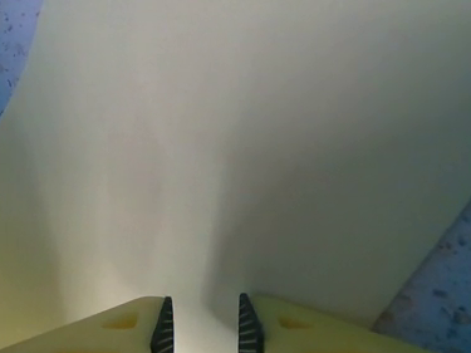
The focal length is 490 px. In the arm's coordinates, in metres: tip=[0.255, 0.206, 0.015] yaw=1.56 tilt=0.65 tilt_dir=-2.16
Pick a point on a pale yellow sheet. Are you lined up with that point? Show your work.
Pale yellow sheet: at (304, 32)
Going straight down, the gripper lands at: (228, 303)
Error right in the image ≈ 0.016 m
Error up in the image ≈ 0.053 m
Image right, in the arm's axes = (cos(yaw), sin(yaw)) = (cos(1.56), sin(1.56)) = (0.011, 1.000)
Image up, in the arm's axes = (-sin(yaw), cos(yaw)) = (-1.000, 0.011)
Move = error right × image right + error up × image up = 0.016 × (0.011, 1.000) + 0.053 × (-1.000, 0.011) = (-0.053, 0.017) m
New position = tip + move = (0.255, 0.206) + (-0.053, 0.017) = (0.202, 0.223) m
Distance to move = √((-0.053)² + 0.017²) = 0.056 m
Lined up (within 0.02 m)? 0.056 ≥ 0.02, so no
